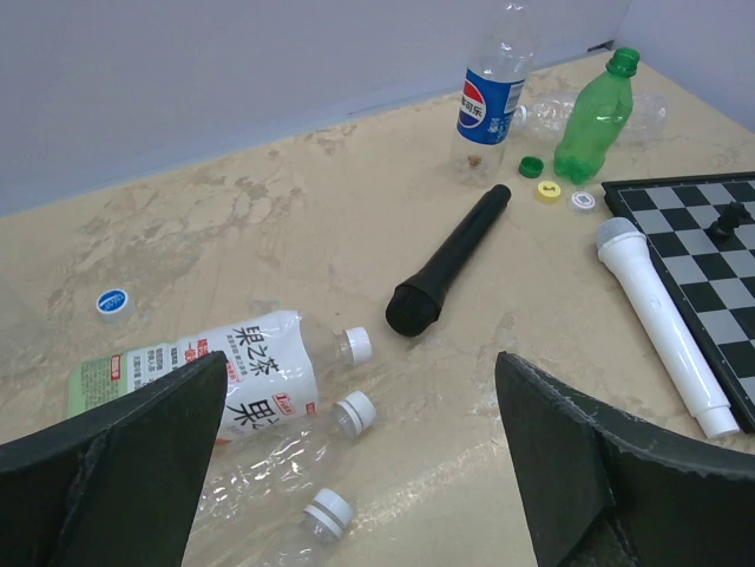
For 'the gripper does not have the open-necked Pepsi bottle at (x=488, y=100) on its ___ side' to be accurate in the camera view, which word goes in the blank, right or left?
Left
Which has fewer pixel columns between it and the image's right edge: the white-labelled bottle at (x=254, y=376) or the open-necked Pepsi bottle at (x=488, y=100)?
The open-necked Pepsi bottle
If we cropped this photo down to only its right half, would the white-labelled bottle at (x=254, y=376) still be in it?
No
